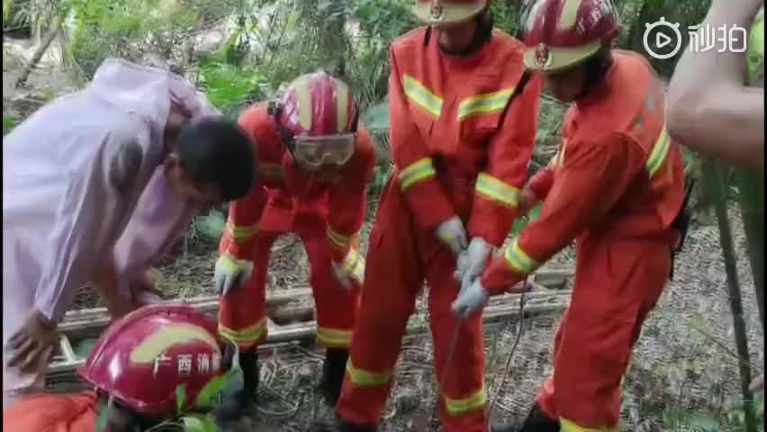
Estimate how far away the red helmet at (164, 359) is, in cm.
216.2
